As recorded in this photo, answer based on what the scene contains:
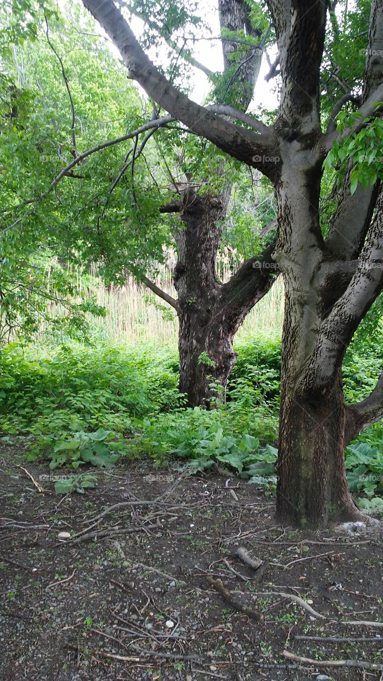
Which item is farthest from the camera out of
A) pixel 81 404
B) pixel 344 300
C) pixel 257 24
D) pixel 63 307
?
pixel 63 307

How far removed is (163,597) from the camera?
7.82ft

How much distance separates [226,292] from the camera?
6816 mm

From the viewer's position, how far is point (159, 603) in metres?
2.34

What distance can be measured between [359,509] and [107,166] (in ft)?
11.9

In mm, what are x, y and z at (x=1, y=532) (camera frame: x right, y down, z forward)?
(-1161, 1173, 2992)

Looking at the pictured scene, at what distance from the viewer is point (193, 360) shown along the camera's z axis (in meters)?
6.94

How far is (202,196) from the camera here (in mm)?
6645

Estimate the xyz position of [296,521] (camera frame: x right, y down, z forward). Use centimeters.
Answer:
(64, 110, 299)

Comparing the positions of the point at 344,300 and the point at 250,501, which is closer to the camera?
the point at 344,300

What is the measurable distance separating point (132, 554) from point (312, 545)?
3.35 ft

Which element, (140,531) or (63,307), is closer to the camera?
(140,531)

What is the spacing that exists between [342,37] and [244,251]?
2.98 m

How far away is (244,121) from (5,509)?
3036 millimetres

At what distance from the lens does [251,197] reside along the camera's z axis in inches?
248

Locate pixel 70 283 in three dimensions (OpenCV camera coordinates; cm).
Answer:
(-166, -79, 673)

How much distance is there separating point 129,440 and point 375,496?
2.14 m

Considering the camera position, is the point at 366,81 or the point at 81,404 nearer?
the point at 366,81

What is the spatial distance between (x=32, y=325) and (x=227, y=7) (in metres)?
4.77

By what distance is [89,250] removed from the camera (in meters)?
4.92

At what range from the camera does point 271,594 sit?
2.37 metres

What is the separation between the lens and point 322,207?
4.77 metres

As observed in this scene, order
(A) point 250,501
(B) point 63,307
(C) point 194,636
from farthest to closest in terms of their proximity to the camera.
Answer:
(B) point 63,307 > (A) point 250,501 > (C) point 194,636
